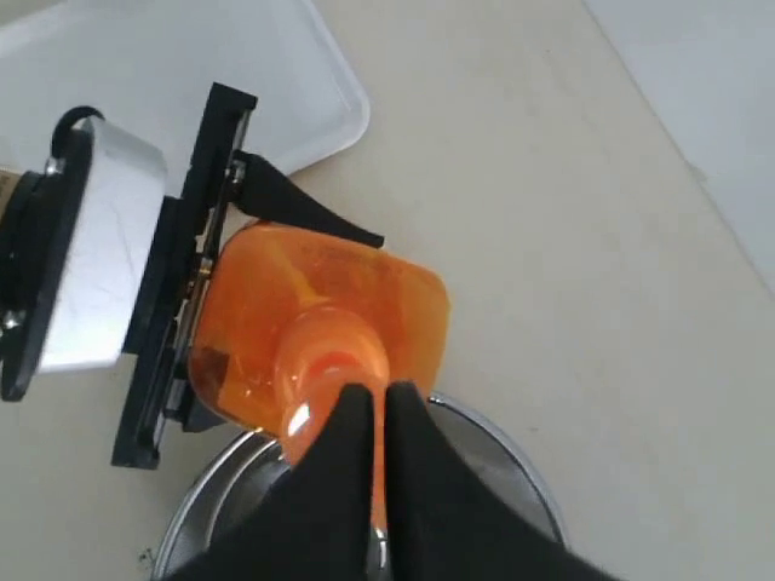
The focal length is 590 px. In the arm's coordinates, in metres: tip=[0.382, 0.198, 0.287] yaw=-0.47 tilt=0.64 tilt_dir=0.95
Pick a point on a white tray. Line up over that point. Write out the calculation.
White tray: pixel (143, 61)
Where the gripper would land: (331, 429)
Error right in the picture ~ -0.134 m
Error up in the picture ~ 0.238 m
Picture right, in the arm's axes = (cos(yaw), sin(yaw)) = (cos(-0.47), sin(-0.47)) = (0.892, -0.453)
Picture up, in the arm's axes = (-sin(yaw), cos(yaw)) = (0.453, 0.892)
Move = error right * picture right + error up * picture up = -0.134 * (0.892, -0.453) + 0.238 * (0.453, 0.892) = (-0.012, 0.273) m
Target = tip + move = (0.382, 0.198) + (-0.012, 0.273) = (0.370, 0.471) m
Length of the move = sqrt((-0.012)**2 + 0.273**2) = 0.273 m
Lined up before moving (within 0.02 m)? 0.273 >= 0.02, so no
